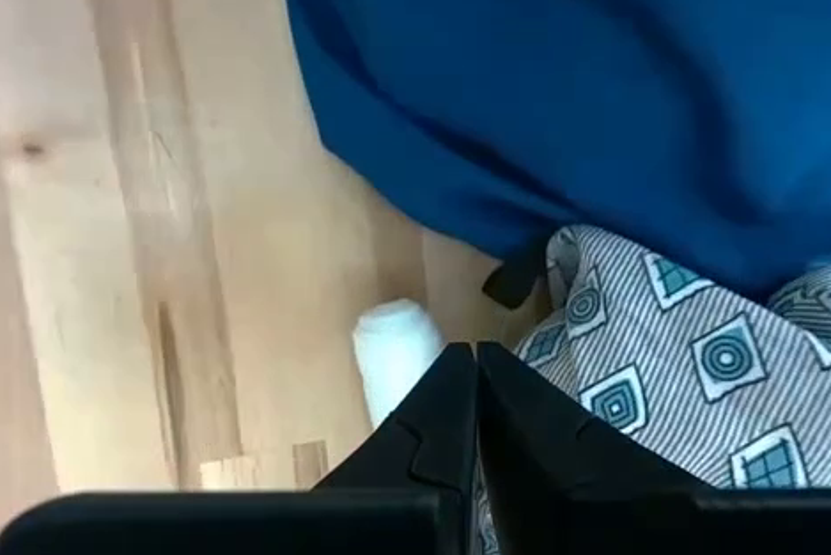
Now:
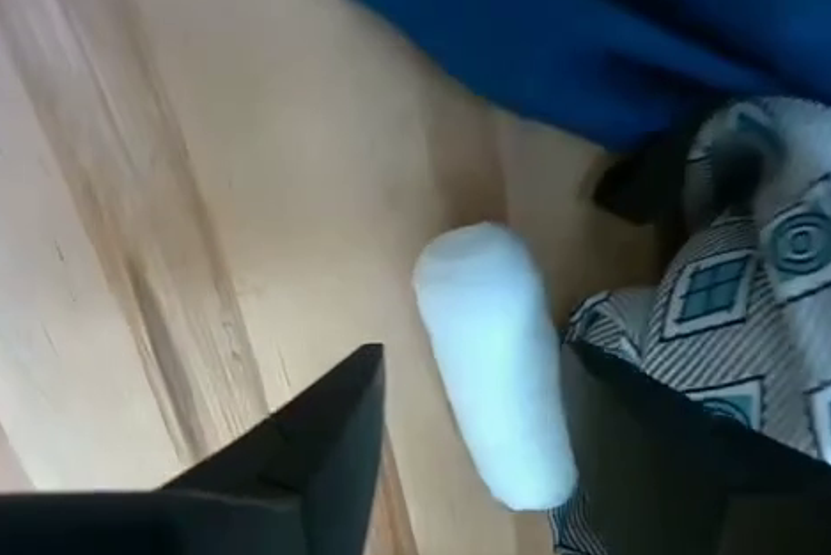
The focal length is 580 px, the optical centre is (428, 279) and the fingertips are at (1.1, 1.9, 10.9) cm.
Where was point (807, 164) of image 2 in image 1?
[587, 260]
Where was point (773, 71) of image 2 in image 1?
[576, 209]
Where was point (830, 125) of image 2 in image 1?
[603, 239]
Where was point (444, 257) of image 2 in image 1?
[375, 317]
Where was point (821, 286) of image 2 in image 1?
[590, 330]
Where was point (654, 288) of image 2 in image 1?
[518, 349]
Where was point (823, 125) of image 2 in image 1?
[598, 239]
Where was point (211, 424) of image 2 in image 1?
[194, 432]
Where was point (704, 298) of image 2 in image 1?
[538, 348]
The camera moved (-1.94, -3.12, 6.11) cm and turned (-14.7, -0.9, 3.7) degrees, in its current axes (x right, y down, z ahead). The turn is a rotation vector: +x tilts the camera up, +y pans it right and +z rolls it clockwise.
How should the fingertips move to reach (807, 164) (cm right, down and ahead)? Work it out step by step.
Same point in image 1: (587, 260)
Lens distortion: small
Corrected for the turn = (587, 260) rotated by (14.7, 0.9, -3.7) degrees = (598, 95)
Disparity in x = 598 - 807 = -209 px
Pixels from centre = 598 - 428 = 170 px
Depth = (focal length * move right - pixels from centre * move ahead) / disparity = (580 * (-1.94) - 170 * 6.11) / (-209) = (-1125.2 - 1038.7) / (-209) = -2163.9 / (-209) = 10.4 cm
Right of the camera = (x - centre x) * depth / focal length = (807 - 428) * 10.4 / 580 = 6.8 cm
Down from the camera = (y - centre y) * depth / focal length = (164 - 279) * 10.4 / 580 = -2.1 cm
Offset = (right, down, depth) - fingertips = (6.8, -2.1, 10.4) - (1.1, 1.9, 10.9) = (5.7, -4.0, -0.5) cm
Between the fingers? no
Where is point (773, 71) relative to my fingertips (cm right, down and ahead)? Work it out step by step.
Same point in image 1: (576, 209)
Lens distortion: small
Corrected for the turn = (576, 209) rotated by (14.7, 0.9, -3.7) degrees = (586, 38)
Disparity in x = 586 - 773 = -187 px
Pixels from centre = 586 - 428 = 158 px
Depth = (focal length * move right - pixels from centre * move ahead) / disparity = (580 * (-1.94) - 158 * 6.11) / (-187) = (-1125.2 - 965.38) / (-187) = -2090.58 / (-187) = 11.2 cm
Right of the camera: about 6.8 cm
Down from the camera: about -4.1 cm
Offset = (right, down, depth) - fingertips = (6.8, -4.1, 11.2) - (1.1, 1.9, 10.9) = (5.7, -6.0, 0.3) cm
Between the fingers? no
